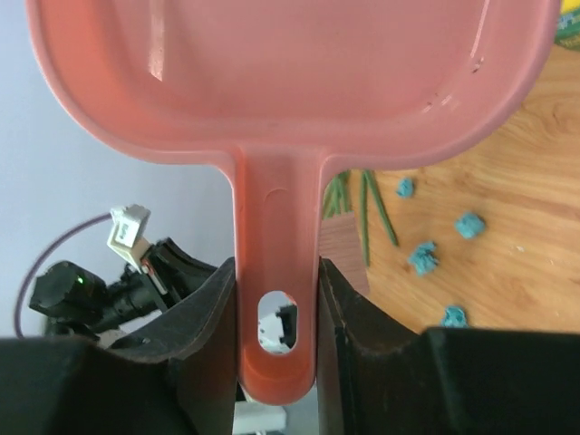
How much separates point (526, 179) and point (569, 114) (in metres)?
0.080

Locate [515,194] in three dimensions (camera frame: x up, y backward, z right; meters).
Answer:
(0.028, -0.472, 0.270)

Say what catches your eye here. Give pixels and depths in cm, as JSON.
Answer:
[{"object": "pink dustpan", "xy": [296, 72], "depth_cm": 12.2}]

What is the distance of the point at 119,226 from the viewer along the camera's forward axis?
17.67 inches

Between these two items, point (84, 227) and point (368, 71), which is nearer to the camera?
point (368, 71)

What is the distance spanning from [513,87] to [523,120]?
17.06 inches

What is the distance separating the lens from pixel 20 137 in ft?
2.386

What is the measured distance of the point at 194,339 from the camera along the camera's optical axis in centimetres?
7.2

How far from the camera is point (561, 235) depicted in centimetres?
41.9

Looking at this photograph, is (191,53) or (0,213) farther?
(0,213)

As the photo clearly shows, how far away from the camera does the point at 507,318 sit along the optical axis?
46.8 centimetres

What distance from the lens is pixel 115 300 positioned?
48.2 cm

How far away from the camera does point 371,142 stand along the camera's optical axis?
117mm

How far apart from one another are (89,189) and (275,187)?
0.803 m

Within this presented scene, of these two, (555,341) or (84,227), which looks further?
(84,227)

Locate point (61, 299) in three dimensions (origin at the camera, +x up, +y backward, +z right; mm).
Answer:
(-92, -424, -256)

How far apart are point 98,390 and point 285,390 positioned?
10.1cm

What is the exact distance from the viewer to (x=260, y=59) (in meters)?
0.121
